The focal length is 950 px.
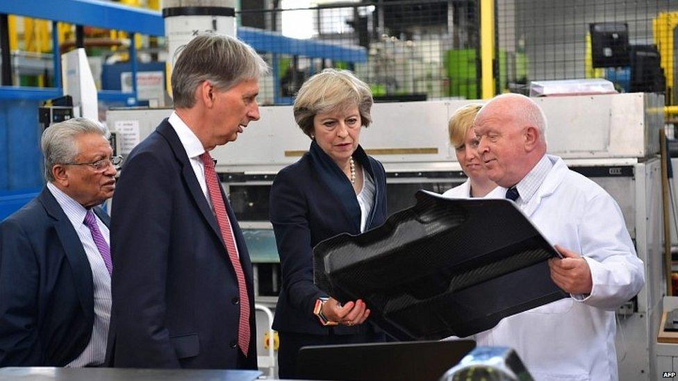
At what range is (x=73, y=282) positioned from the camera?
10.0ft

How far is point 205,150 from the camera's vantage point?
2629 millimetres

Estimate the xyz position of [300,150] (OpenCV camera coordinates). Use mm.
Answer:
(-206, -211, 5086)

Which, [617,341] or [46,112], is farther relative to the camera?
[46,112]

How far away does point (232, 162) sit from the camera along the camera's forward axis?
5160 mm

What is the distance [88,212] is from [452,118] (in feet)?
4.77

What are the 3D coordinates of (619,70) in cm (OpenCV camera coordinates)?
(216, -92, 734)

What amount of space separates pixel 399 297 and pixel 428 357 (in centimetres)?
32

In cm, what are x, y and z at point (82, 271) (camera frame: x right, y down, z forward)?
(-82, 26, 306)

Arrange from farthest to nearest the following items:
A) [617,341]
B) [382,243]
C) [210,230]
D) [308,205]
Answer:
[617,341], [308,205], [210,230], [382,243]

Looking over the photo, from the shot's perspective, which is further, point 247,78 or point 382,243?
point 247,78

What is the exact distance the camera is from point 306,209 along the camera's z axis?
3.14 m

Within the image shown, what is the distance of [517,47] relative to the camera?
770cm

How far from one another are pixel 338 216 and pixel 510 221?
1.13 meters

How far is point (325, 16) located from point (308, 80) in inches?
159

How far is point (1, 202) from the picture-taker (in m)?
7.69

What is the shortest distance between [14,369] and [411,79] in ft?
24.8

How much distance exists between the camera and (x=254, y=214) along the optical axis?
512cm

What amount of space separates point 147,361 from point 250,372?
1.92 feet

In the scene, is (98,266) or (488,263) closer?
(488,263)

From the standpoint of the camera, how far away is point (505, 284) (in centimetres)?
237

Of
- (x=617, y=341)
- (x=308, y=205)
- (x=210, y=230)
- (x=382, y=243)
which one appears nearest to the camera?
(x=382, y=243)

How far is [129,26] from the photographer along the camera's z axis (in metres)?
11.5
